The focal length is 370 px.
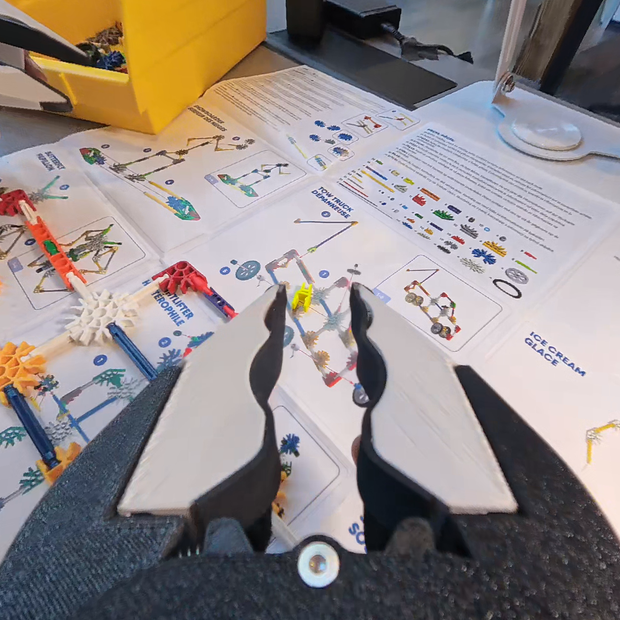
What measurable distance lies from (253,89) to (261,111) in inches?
1.79

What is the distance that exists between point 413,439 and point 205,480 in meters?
0.041

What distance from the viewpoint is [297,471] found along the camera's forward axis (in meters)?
0.166

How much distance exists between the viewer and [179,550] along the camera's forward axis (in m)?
0.057

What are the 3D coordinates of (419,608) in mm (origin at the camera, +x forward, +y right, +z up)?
(45, 14, -39)

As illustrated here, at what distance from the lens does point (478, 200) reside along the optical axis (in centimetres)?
29.1

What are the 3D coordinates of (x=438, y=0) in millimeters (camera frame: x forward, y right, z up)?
(3048, 1035, 2476)

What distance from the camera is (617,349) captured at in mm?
206

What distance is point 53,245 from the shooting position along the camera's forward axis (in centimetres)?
24.8

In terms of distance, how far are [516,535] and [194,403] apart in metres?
0.067

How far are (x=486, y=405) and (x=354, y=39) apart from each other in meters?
0.573

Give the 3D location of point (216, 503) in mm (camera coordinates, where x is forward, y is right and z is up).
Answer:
(63, -16, -34)

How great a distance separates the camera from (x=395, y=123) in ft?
1.187

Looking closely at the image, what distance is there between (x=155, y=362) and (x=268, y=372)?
0.406 ft

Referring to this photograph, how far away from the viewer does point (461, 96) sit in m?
0.400

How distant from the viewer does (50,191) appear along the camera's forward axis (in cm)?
29.2

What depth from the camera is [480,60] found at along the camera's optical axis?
7.464 ft
